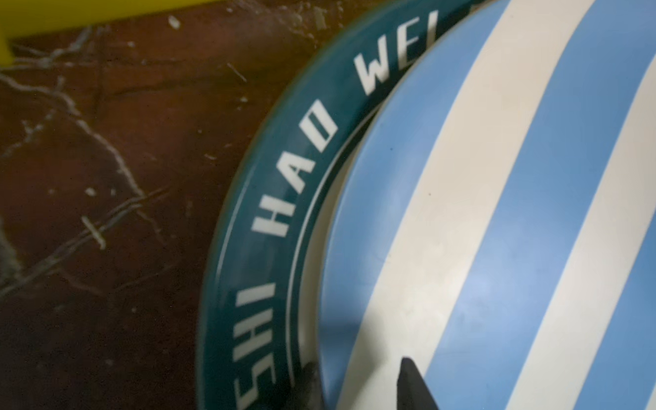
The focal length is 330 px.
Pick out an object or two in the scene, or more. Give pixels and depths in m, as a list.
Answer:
- lettered plate [276,176]: 0.082 m

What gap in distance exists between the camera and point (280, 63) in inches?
4.23

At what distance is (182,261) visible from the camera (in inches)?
4.08

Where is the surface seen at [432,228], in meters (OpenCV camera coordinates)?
(0.034, 0.007, 0.105)

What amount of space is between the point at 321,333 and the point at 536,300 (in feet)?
0.259

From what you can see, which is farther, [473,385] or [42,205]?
[473,385]

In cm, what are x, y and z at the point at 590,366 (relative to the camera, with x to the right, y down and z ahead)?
(10.0, 5.7, 12.0)

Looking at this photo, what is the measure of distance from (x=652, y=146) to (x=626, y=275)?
47 millimetres

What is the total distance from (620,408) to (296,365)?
0.422 ft

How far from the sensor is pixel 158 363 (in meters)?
0.104

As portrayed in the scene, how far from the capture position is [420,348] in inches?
4.27

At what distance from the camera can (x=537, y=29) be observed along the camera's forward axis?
0.316ft

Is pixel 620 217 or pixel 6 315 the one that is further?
pixel 620 217

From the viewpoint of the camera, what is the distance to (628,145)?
111 millimetres

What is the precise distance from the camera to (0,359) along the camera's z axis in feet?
0.305

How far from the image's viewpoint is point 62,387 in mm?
98
